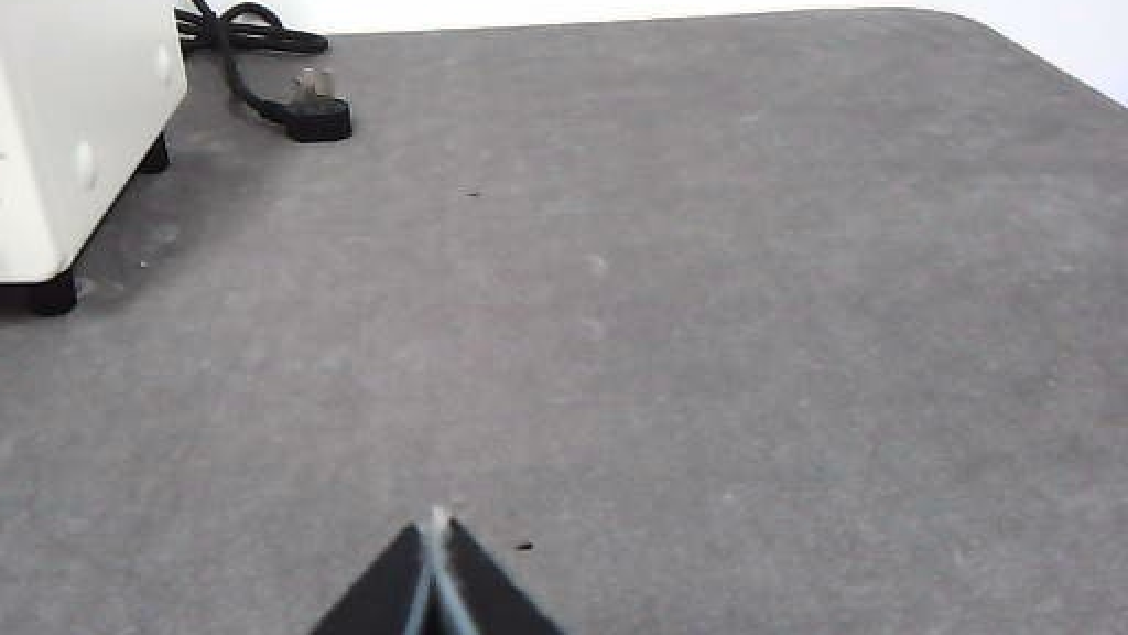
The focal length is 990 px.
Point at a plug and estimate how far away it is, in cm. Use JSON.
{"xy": [318, 115], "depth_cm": 55.7}
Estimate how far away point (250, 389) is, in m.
0.364
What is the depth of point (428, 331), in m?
0.393
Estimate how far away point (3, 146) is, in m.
0.347
